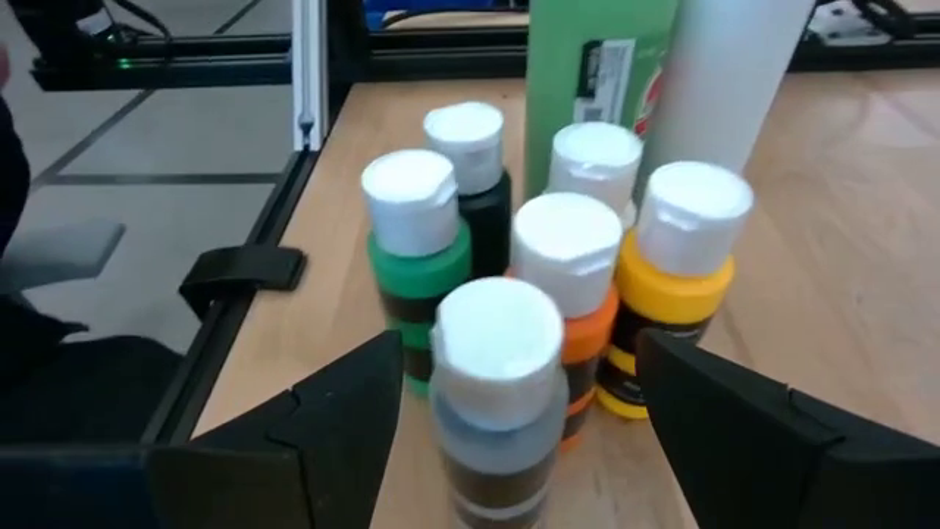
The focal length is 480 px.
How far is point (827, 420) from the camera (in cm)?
6.4
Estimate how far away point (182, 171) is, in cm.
183.3
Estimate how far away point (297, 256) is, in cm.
25.1
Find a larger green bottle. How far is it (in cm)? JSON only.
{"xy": [598, 38], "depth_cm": 15.2}
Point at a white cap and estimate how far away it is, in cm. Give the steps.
Position in the image: (409, 185)
Edges: (403, 150), (420, 255)
Size in pixels = sqrt((420 - 403)**2 + (255 - 150)**2) = 106 px
Actual size ~ 3.2 cm
Distance = focal length * actual size / size in pixels = 480 * 3.2 / 106 = 14.5 cm
